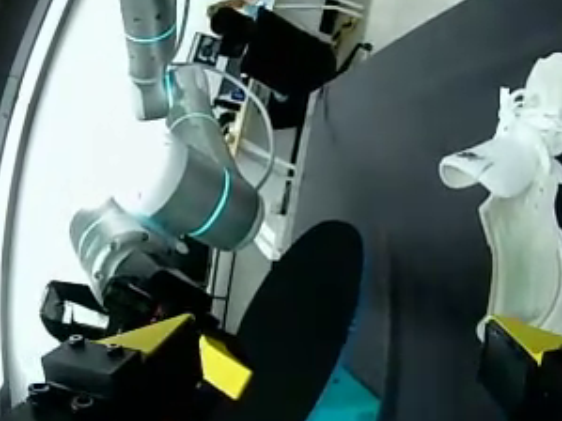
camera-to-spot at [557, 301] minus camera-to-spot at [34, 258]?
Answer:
-270cm
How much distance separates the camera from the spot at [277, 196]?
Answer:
349cm
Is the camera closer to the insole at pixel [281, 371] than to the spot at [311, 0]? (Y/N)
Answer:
Y
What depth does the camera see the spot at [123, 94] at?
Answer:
306cm
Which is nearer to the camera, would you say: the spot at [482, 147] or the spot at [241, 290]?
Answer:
the spot at [482, 147]
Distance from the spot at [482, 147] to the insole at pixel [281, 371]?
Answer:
22cm
